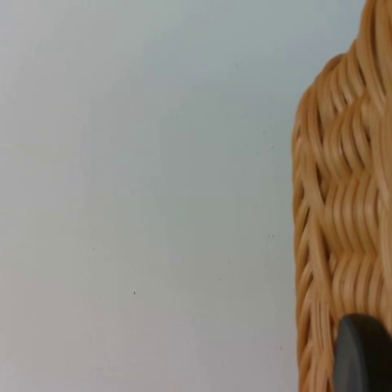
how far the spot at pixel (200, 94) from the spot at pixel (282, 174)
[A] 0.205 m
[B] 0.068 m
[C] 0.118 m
[B] 0.068 m
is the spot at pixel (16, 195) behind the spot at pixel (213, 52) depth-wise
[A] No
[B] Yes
[A] No
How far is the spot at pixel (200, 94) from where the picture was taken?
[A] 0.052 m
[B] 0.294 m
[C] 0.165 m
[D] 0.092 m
[B] 0.294 m
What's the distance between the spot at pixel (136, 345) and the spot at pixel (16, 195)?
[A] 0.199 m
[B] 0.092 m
[B] 0.092 m
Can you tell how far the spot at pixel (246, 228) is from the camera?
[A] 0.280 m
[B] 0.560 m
[A] 0.280 m
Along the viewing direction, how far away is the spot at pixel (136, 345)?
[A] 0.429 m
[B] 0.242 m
[B] 0.242 m
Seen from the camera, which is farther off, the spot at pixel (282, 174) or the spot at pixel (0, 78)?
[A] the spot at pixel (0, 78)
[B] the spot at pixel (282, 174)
[B] the spot at pixel (282, 174)
